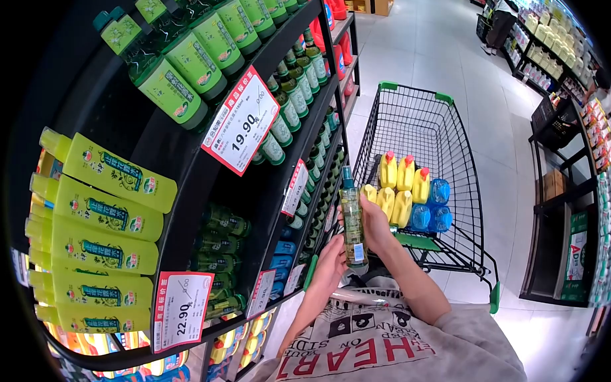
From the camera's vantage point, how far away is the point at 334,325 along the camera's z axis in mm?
331

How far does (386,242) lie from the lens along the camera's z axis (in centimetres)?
37.0

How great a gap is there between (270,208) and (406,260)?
34.6 cm

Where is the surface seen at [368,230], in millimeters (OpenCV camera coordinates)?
(131, 83, 407)

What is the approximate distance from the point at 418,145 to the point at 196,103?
1043 mm

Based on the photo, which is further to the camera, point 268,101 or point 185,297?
point 268,101

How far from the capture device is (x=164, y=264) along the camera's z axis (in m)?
0.19

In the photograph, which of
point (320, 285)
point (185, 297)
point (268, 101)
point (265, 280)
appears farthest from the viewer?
point (265, 280)

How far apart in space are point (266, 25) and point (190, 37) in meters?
0.16

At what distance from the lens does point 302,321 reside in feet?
1.15

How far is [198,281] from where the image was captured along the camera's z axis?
0.25 meters

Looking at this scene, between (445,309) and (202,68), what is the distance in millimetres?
574

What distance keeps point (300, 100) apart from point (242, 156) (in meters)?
0.29

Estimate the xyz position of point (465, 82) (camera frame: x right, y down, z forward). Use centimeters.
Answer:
(180.6, -127.7, 154.7)

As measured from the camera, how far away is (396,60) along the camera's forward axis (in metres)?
1.84

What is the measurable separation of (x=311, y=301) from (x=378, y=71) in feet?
7.46

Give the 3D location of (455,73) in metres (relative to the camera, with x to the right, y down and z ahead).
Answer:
(1.749, -1.433, 1.620)

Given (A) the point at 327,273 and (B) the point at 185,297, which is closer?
(B) the point at 185,297

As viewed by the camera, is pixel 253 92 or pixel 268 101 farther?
pixel 268 101

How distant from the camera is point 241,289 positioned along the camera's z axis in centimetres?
47.2

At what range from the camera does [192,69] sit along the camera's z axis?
0.20 metres

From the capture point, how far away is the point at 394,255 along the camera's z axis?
1.196ft

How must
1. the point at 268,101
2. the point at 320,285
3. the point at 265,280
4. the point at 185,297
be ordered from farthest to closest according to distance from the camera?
the point at 265,280
the point at 320,285
the point at 268,101
the point at 185,297
